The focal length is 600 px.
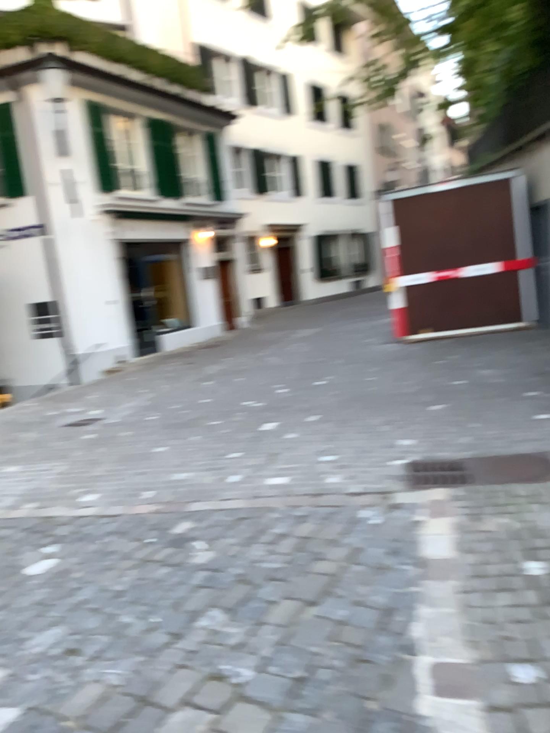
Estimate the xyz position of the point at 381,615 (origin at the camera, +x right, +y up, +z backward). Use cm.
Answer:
(43, -103, -242)

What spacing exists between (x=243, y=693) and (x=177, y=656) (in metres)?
0.36

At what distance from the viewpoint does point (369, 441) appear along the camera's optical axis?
188 inches

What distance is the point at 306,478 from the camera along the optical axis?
4.17 m

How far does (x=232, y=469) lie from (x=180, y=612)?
6.42ft

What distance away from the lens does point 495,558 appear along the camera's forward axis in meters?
2.76

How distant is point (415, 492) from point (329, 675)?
1739 mm

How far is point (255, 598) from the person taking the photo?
105 inches

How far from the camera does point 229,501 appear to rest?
3.93 metres

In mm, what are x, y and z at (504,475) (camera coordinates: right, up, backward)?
(1437, -729, -3770)

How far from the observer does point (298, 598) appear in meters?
2.62

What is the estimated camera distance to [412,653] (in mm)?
2170

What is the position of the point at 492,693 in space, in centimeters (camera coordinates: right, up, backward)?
(70, -107, -193)

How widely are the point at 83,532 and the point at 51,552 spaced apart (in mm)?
264

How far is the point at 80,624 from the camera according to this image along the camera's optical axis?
262 centimetres

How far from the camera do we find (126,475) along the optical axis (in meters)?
4.70
